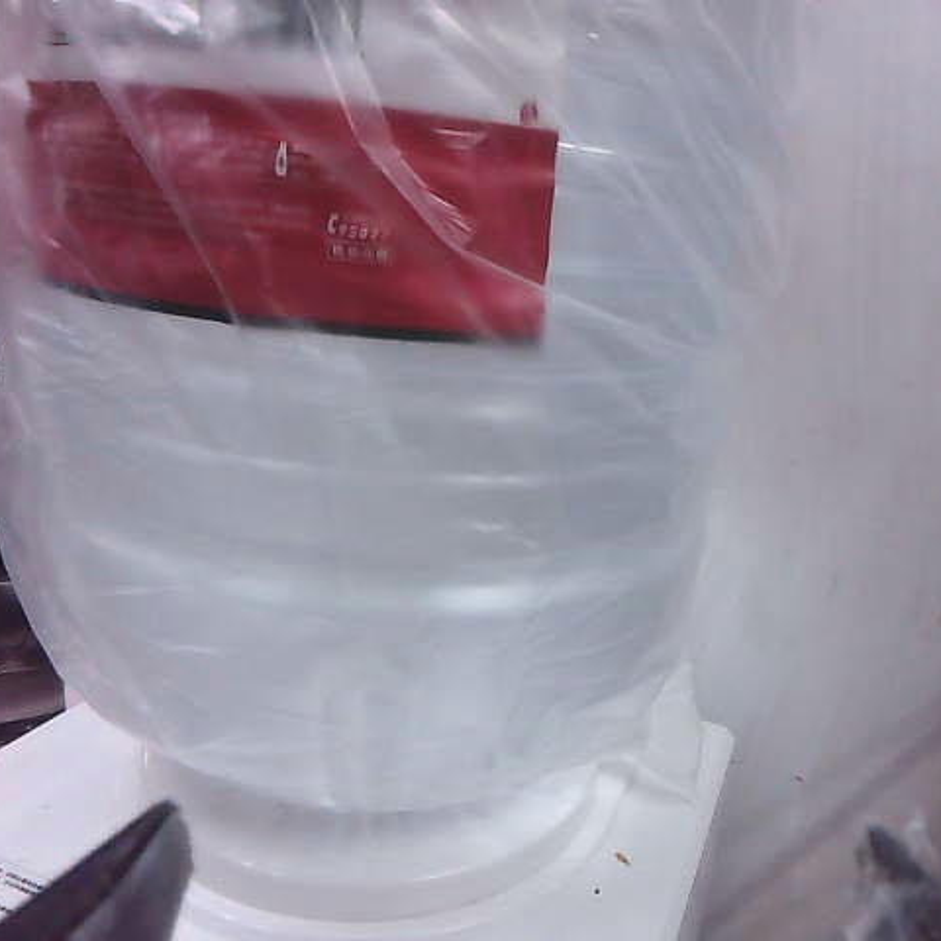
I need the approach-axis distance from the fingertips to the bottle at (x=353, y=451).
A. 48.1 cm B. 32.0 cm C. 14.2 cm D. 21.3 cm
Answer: C.
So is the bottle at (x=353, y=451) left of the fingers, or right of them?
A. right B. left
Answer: B.
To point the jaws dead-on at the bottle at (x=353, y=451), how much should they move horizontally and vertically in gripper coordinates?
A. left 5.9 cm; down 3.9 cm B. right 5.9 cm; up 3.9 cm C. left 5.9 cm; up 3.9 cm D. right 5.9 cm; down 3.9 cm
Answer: A.
